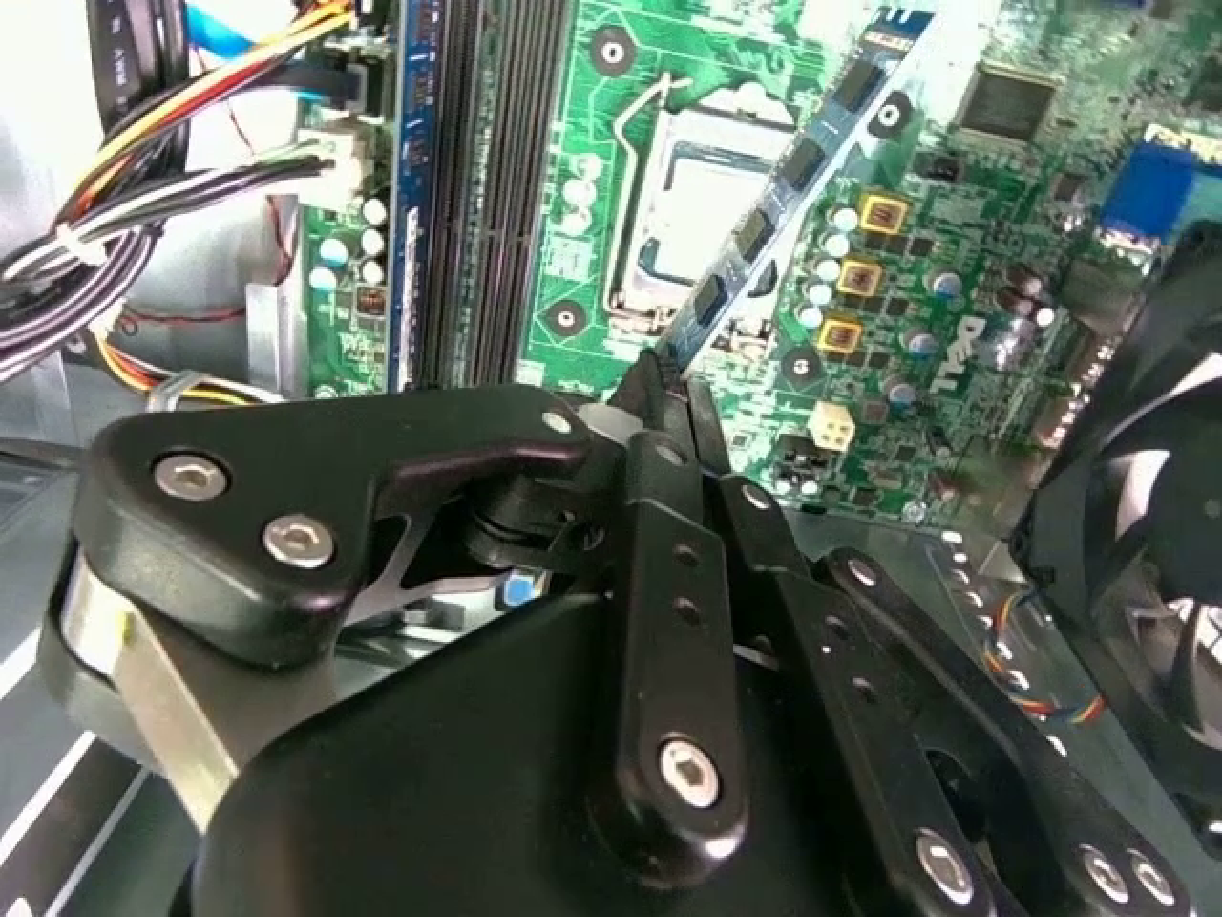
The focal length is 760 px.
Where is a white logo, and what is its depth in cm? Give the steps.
Location: (974, 325)
Endpoints: (942, 390), (976, 317)
Size in the image = √((976 − 942)² + (390 − 317)²) = 81 px
True size ≈ 2.4 cm
Distance from the camera = focal length × true size ÷ size in the image = 760 × 2.4 ÷ 81 = 22.5 cm
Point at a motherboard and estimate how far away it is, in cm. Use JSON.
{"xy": [905, 367], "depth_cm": 23.6}
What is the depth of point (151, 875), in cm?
22.2
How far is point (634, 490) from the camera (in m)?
0.105
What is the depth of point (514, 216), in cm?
21.4
